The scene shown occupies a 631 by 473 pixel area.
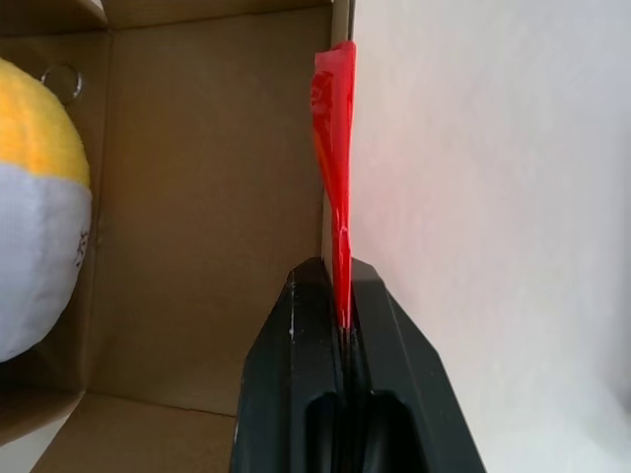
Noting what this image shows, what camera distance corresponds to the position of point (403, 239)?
0.127 metres

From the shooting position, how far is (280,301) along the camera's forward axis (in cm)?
7.2

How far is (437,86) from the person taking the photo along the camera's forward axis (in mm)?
130

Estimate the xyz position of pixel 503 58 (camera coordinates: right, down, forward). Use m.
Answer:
(0.064, -0.059, 0.128)

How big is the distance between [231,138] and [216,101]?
1.6 cm

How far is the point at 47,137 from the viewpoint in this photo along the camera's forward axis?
123 mm

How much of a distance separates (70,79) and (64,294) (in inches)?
3.40

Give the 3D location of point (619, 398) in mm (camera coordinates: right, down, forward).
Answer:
(93, 49, 115)

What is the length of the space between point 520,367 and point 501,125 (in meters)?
0.078

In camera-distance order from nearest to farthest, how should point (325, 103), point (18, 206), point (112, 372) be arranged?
point (325, 103)
point (18, 206)
point (112, 372)

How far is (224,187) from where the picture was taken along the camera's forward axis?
13.7cm

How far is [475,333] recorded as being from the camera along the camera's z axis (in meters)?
0.122

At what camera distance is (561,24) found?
0.409 feet

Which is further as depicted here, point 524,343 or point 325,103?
point 524,343

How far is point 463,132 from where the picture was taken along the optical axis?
0.421ft

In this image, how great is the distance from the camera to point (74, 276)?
0.136 meters

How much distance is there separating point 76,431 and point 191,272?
65 millimetres

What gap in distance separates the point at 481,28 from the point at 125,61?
0.428 feet

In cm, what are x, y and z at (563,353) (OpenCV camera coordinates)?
(7.8, 3.7, 11.8)

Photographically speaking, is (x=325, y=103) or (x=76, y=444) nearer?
(x=325, y=103)

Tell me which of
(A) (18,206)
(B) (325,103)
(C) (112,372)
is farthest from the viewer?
(C) (112,372)

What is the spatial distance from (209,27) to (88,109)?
0.058 metres
